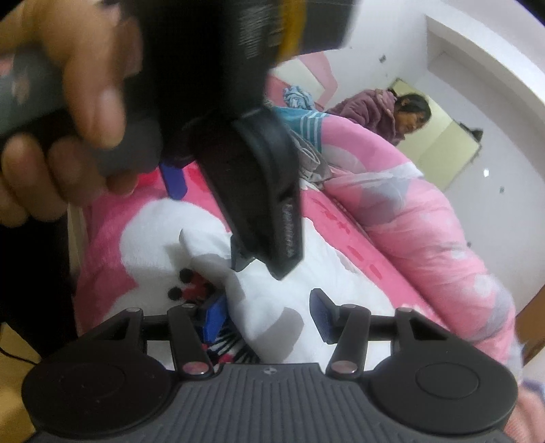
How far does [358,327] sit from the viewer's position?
0.251ft

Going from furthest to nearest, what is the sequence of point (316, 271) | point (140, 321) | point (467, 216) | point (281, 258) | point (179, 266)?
point (467, 216) → point (316, 271) → point (179, 266) → point (281, 258) → point (140, 321)

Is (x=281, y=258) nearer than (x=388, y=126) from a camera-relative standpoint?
Yes

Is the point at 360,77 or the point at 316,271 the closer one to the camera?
the point at 316,271

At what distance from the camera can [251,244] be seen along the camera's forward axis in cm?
13.0

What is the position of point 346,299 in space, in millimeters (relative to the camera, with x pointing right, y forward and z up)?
(85, 269, -73)

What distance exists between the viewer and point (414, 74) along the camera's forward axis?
203.1 centimetres

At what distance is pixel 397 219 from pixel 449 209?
25.0cm

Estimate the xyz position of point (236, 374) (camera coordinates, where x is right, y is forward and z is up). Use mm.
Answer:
(-8, 54, -34)

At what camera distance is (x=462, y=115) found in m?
1.948

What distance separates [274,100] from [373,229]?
32.34 inches

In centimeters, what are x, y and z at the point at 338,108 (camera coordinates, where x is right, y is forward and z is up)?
(32.0, 105.9, 58.8)

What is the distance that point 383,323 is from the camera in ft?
0.268

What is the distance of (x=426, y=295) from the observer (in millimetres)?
648

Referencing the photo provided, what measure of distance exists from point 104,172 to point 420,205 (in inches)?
29.57

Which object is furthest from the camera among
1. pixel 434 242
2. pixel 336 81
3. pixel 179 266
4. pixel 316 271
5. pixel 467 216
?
pixel 467 216

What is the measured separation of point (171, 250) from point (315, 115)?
757 millimetres

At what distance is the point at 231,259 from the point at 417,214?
65.4 cm

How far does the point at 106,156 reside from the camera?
3.02 inches

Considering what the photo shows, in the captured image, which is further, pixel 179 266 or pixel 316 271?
pixel 316 271

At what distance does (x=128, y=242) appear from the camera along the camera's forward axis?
14.8cm

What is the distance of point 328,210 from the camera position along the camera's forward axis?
626mm

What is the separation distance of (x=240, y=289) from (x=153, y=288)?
5.2 centimetres
